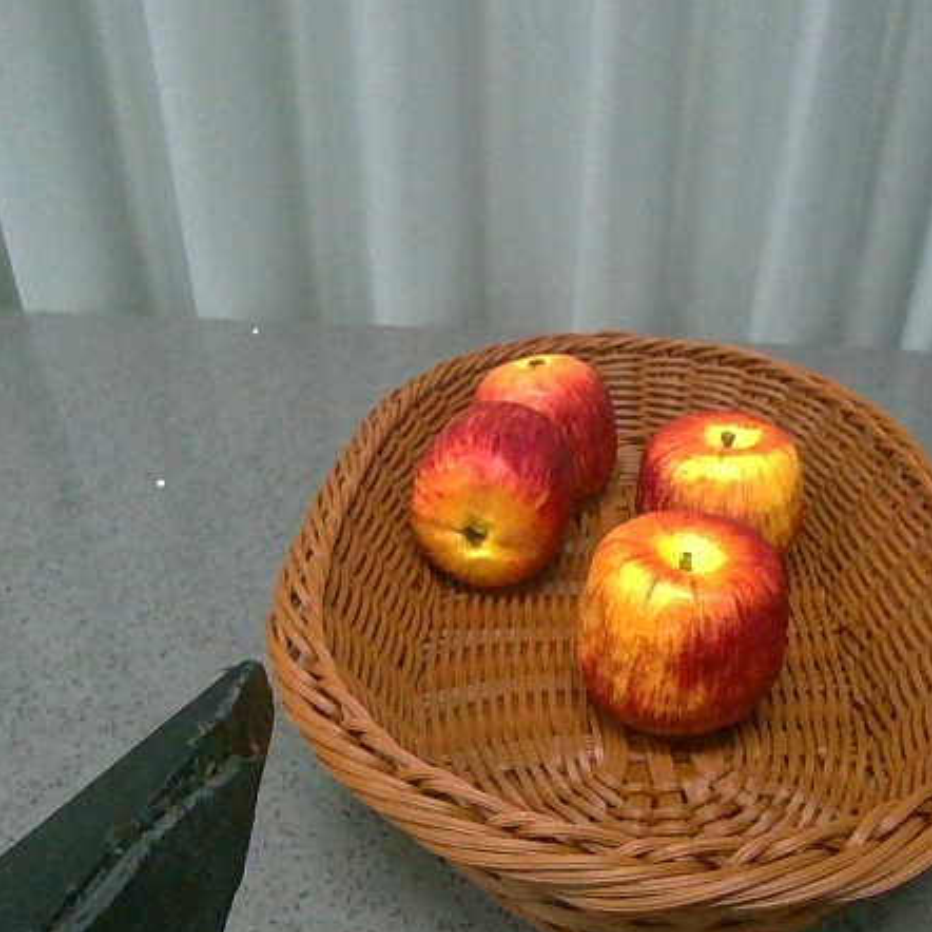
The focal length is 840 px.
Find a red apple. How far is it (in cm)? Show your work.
Pixel: (557, 384)
Endpoints: (512, 361), (614, 462)
Span in the image = √((614 - 512)² + (462 - 361)²) = 144 px
Actual span ≈ 6.8 cm
Depth = focal length × actual span / span in the image = 840 × 6.8 / 144 = 39.7 cm
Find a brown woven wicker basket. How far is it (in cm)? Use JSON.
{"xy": [435, 694], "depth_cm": 29.5}
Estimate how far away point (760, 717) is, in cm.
29.0
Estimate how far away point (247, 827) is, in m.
0.09
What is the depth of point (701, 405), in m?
0.45
